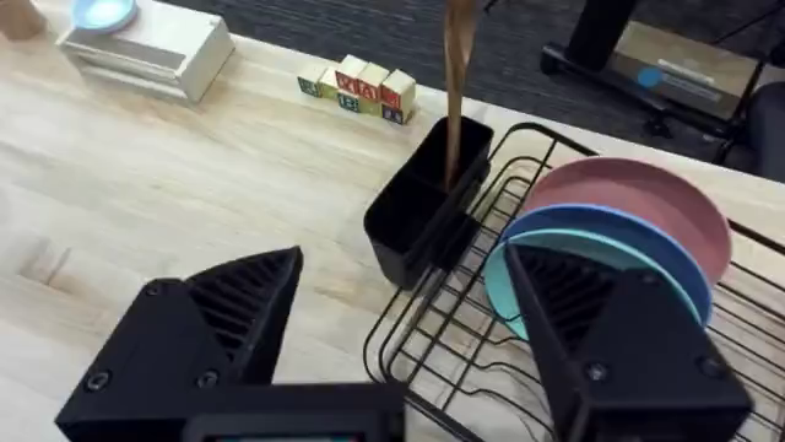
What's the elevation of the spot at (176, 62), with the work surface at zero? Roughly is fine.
It's 4 cm up.
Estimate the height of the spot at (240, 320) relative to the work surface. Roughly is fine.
Its height is 35 cm.
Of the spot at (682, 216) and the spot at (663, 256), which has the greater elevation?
It's the spot at (663, 256).
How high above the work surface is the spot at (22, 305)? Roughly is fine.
Its height is 0 cm.
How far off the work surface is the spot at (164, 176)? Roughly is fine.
Its height is 0 cm.
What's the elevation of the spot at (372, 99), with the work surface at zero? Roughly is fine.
It's 3 cm up.
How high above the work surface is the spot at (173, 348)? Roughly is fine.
It's 36 cm up.
